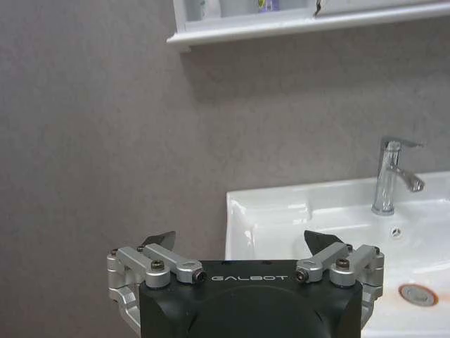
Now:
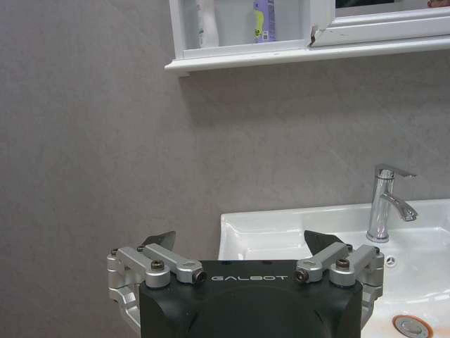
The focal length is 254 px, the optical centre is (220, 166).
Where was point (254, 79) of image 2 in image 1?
[257, 52]
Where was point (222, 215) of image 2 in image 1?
[228, 193]
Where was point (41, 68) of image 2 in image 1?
[38, 47]
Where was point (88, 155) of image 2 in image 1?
[91, 136]
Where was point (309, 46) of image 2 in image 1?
[314, 14]
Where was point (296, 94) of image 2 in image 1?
[300, 67]
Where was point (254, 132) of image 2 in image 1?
[258, 108]
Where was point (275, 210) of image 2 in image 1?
[280, 187]
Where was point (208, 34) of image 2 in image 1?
[210, 5]
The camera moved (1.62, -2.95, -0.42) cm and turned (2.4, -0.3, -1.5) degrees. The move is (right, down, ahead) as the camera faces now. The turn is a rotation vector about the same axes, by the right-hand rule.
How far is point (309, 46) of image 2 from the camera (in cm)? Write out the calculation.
Match in image 1: (314, 14)
Lens distortion: small
Corrected for the turn = (314, 14) rotated by (-2.4, 0.3, 1.5) degrees = (317, 30)
Parallax in y = 30 - 46 = -16 px
Pixels from centre = 30 - 166 = -136 px
Depth = (focal length * move down - pixels from centre * move ahead) / parallax = (254 * (-2.95) - (-136) * (-0.42)) / (-16) = (-749.3 - 57.12) / (-16) = -806.42 / (-16) = 50.4 cm
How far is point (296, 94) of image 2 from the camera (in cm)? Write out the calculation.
Match in image 1: (300, 67)
Lens distortion: small
Corrected for the turn = (300, 67) rotated by (-2.4, 0.3, 1.5) degrees = (303, 81)
Parallax in y = 81 - 94 = -13 px
Pixels from centre = 81 - 166 = -85 px
Depth = (focal length * move down - pixels from centre * move ahead) / parallax = (254 * (-2.95) - (-85) * (-0.42)) / (-13) = (-749.3 - 35.7) / (-13) = -785 / (-13) = 60.4 cm
